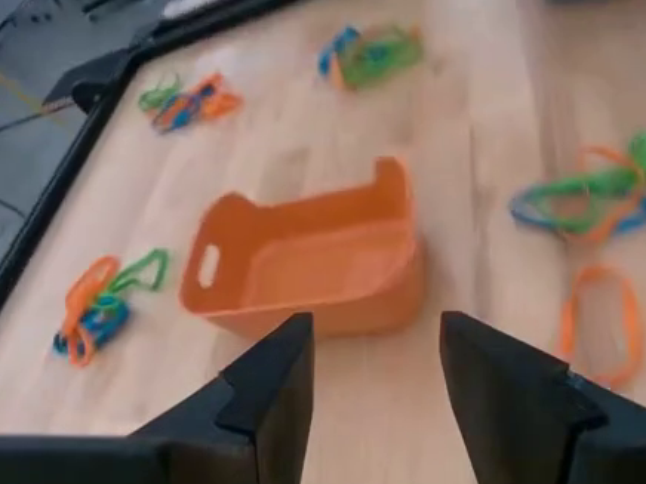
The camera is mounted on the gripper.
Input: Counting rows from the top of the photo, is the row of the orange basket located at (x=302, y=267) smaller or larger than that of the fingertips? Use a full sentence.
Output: The row number is smaller for the orange basket located at (x=302, y=267).
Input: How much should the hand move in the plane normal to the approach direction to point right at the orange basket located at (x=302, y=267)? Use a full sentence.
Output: To line the gripper up with the orange basket located at (x=302, y=267) in its own frame, it should move 3.1 cm to the left and 7.3 cm down.
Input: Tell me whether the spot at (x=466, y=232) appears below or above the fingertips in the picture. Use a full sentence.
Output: In the picture, the spot at (x=466, y=232) is above the fingertips.
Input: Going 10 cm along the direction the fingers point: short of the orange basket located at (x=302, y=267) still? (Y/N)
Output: Y
